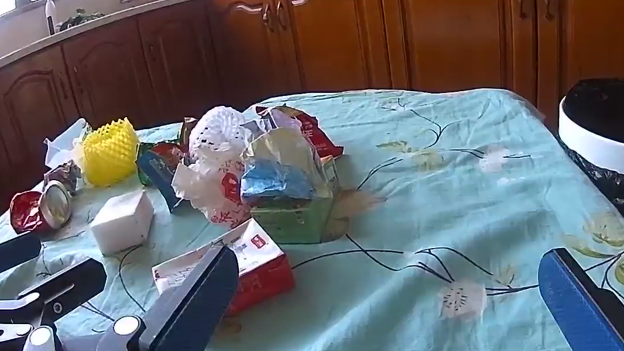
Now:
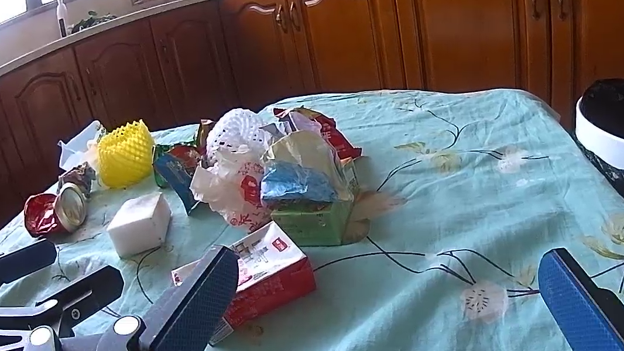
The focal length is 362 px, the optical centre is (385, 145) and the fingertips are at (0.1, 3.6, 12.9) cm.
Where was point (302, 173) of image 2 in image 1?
[280, 171]
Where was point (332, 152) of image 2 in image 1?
[311, 150]
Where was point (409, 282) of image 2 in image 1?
[387, 280]
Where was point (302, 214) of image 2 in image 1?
[281, 212]
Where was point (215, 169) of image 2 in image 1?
[196, 166]
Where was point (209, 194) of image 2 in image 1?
[190, 191]
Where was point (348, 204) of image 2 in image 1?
[327, 202]
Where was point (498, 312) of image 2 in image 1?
[476, 311]
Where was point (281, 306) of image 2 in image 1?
[259, 303]
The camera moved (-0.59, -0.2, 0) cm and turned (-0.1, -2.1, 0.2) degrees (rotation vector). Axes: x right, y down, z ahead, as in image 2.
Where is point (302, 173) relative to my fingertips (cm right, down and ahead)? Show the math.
Match in image 1: (280, 171)
Lens distortion: small
Corrected for the turn = (280, 171) rotated by (0.1, 2.1, -0.2) degrees = (294, 170)
Disparity in x = 294 − 302 = -8 px, too small to triangulate
Estimated depth ≈ 24.0 cm
Right of the camera ≈ -5.7 cm
Down from the camera ≈ 2.0 cm
Offset = (right, down, depth) − fingertips = (-5.7, 2.0, 24.0) − (0.1, 3.6, 12.9) = (-5.8, -1.6, 11.1) cm
Would the fingertips close on that exact spot? no
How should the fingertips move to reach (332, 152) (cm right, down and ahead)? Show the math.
Match in image 1: (311, 150)
Lens distortion: small
Corrected for the turn = (311, 150) rotated by (0.1, 2.1, -0.2) degrees = (325, 150)
Disparity in x = 325 − 332 = -7 px, too small to triangulate
Estimated depth ≈ 25.3 cm
Right of the camera = (x − centre x) × depth ÷ focal length = (332 − 385) × 25.3 ÷ 362 = -3.7 cm
Down from the camera = (y − centre y) × depth ÷ focal length = (152 − 145) × 25.3 ÷ 362 = 0.5 cm
Offset = (right, down, depth) − fingertips = (-3.7, 0.5, 25.3) − (0.1, 3.6, 12.9) = (-3.8, -3.1, 12.4) cm
Would the fingertips close on that exact spot? no
